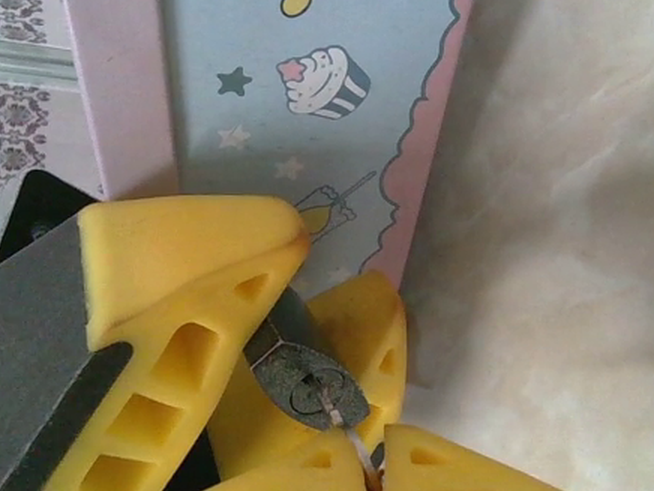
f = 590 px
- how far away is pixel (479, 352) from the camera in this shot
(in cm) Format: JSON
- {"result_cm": 15.7}
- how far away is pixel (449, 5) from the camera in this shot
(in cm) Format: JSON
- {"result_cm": 10.4}
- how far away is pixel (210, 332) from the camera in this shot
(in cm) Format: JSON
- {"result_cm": 9.7}
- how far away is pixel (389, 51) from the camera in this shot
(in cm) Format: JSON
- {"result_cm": 10.7}
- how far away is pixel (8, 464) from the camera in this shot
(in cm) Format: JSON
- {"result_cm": 8.9}
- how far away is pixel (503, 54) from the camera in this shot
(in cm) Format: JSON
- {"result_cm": 15.0}
